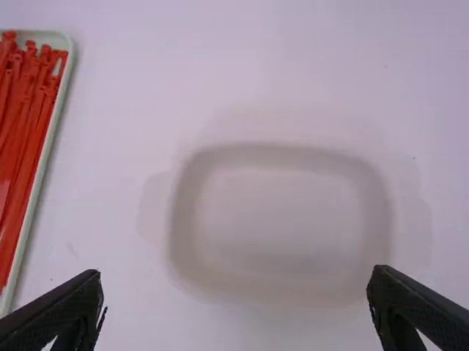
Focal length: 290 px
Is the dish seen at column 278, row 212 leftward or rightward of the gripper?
Right.
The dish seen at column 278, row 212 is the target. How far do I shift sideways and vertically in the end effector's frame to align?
Right by 4.0 centimeters, down by 7.7 centimeters.
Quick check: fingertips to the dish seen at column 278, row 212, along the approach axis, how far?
16.5 centimeters.
